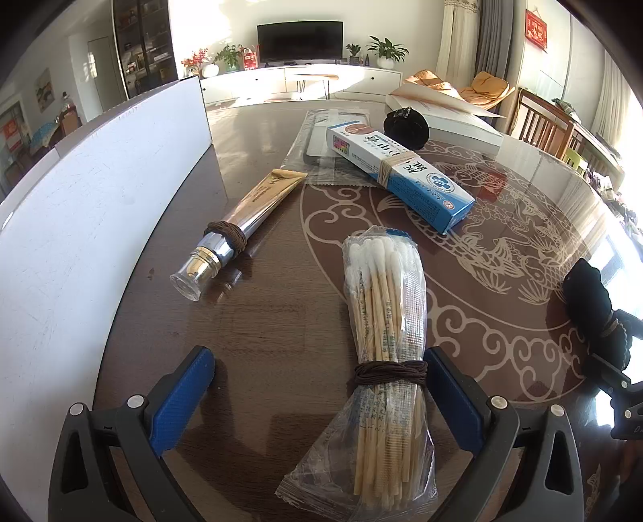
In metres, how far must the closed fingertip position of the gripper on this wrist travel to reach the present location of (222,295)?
0.06

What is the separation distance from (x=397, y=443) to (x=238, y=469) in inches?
2.77

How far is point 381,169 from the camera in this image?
179 millimetres

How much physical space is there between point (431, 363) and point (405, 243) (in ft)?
0.18

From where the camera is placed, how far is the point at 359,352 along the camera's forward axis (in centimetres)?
9.8

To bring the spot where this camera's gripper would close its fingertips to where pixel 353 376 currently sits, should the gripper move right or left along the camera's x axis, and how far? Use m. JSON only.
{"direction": "right", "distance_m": 0.018}

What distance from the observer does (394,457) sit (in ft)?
0.22

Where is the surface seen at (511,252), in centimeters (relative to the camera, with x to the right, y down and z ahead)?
(16.4, -2.1, 15.8)

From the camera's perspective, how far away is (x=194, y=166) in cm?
23.7

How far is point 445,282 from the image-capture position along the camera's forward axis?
14.1 centimetres

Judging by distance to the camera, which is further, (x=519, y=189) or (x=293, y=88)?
(x=293, y=88)

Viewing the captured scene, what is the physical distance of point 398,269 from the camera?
103mm

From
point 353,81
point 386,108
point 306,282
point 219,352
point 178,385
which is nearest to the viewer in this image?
point 178,385

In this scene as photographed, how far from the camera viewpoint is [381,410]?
78 mm

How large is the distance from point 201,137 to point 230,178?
95 mm

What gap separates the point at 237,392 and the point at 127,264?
4.81 inches

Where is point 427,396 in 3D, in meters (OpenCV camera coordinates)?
(0.054, 0.057, 0.100)

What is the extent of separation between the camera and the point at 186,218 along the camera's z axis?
18.0cm

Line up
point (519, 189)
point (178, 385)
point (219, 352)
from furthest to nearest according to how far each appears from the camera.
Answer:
point (519, 189), point (219, 352), point (178, 385)

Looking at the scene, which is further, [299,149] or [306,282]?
[299,149]

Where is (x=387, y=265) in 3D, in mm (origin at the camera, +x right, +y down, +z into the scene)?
(32, -6, 105)

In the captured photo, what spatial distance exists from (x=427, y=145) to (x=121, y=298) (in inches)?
14.51

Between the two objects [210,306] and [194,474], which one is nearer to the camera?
[194,474]

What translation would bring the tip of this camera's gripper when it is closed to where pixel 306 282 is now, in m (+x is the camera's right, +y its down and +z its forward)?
(-0.005, -0.032, 0.011)

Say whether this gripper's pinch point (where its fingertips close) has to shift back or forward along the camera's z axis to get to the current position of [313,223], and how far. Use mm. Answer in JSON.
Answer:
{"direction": "forward", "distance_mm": 41}

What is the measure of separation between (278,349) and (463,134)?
445 millimetres

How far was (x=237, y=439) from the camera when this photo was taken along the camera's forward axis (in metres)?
0.09
